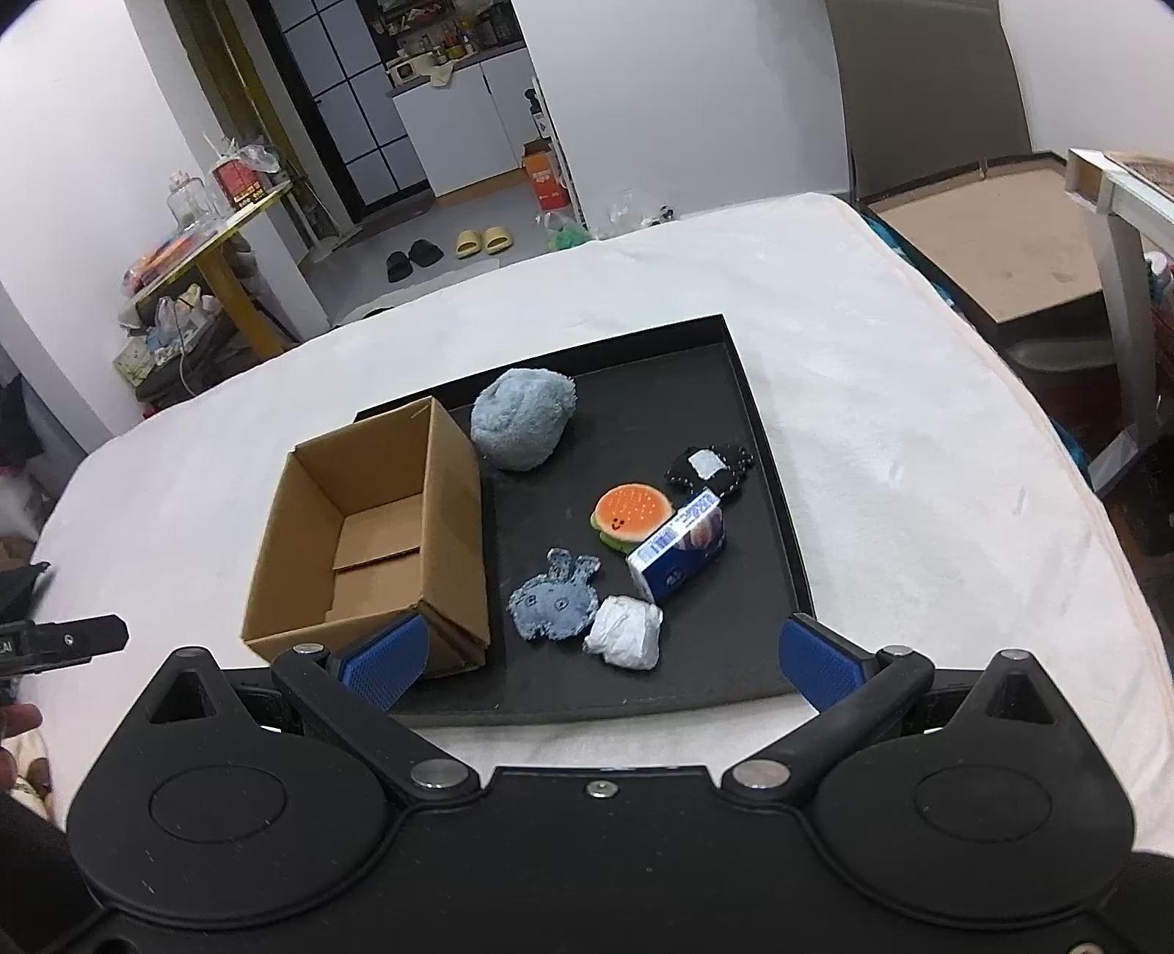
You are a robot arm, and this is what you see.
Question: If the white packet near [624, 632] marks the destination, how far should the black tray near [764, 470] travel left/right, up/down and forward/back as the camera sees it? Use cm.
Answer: left by 10.8 centimeters, down by 9.6 centimeters and back by 8.6 centimeters

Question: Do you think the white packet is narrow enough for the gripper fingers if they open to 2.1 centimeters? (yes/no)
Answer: no

